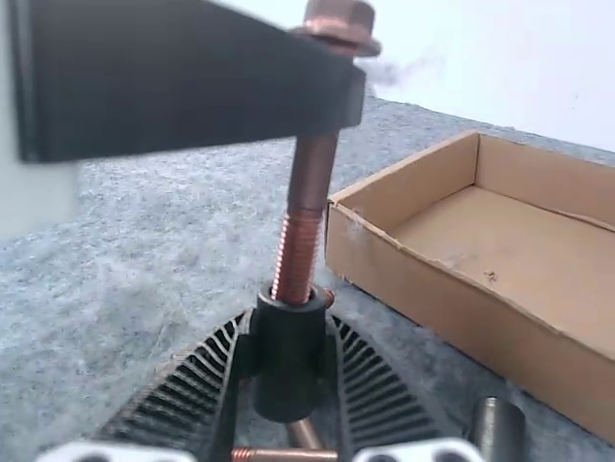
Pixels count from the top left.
more remote of the loose sleeve at (496, 425) and the black sleeve at (288, 362)	the loose sleeve
further back: the spot at (228, 373) or the spot at (566, 16)	the spot at (566, 16)
the copper-coloured bolt at (305, 202) depth (from camera)	11 centimetres
farther from viewpoint the spot at (40, 38) vs the spot at (63, 288)	the spot at (63, 288)
real distance the copper-coloured bolt at (305, 202) to the loose sleeve at (496, 425)	12 centimetres
the spot at (80, 324) camera distance	22 centimetres
the spot at (354, 284) distance from viewpoint	23 centimetres
